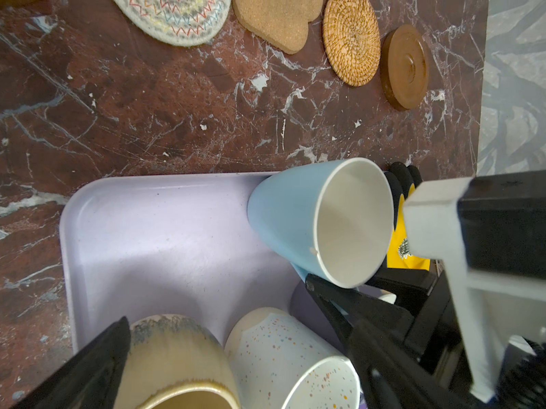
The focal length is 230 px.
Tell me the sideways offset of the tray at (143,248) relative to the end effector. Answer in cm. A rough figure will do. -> Left: 8 cm
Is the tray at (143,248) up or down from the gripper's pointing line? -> Down
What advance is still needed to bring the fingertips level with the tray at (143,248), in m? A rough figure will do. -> 0.10 m
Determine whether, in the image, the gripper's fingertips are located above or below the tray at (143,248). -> Below
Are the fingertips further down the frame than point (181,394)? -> No
